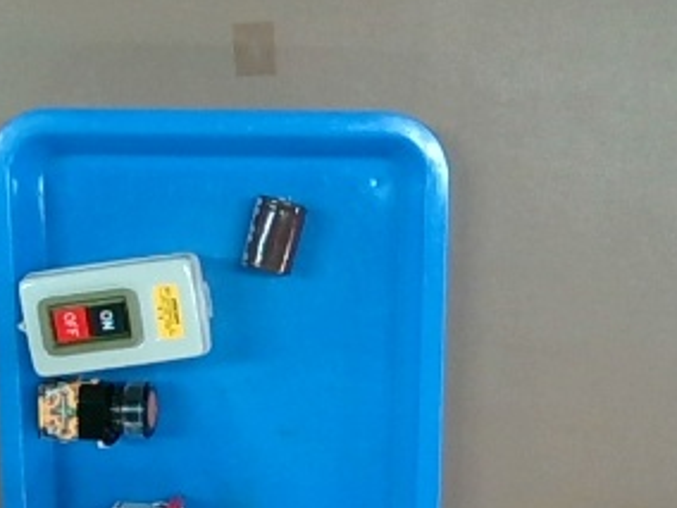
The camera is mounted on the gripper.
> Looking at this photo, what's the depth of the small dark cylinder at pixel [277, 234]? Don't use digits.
fifty-four centimetres
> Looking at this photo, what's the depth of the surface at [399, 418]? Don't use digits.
fifty-seven centimetres
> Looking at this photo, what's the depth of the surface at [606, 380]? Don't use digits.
fifty-eight centimetres
